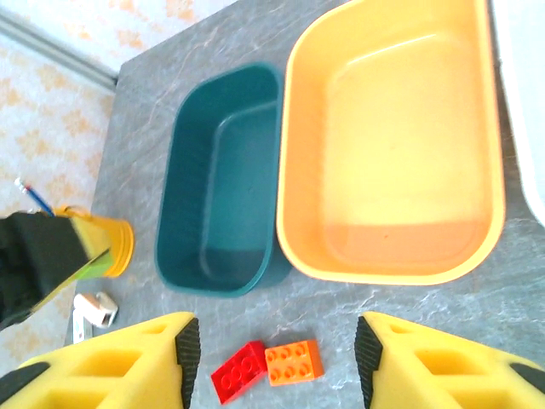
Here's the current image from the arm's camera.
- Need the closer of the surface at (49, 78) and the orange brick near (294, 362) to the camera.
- The orange brick near (294, 362)
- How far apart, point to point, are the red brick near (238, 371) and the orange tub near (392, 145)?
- Approximately 26.6cm
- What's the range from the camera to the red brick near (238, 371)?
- Approximately 33.2cm
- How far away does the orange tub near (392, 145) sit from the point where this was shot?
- Approximately 30.8cm
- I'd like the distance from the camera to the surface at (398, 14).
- Approximately 29.3cm
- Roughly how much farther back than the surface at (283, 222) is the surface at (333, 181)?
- Approximately 5.2cm
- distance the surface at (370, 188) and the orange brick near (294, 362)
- Approximately 17.3cm
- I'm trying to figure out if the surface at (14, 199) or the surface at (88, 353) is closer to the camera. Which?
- The surface at (88, 353)
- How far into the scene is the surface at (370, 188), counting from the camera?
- Approximately 31.1cm
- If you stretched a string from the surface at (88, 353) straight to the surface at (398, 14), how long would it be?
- Approximately 33.4cm
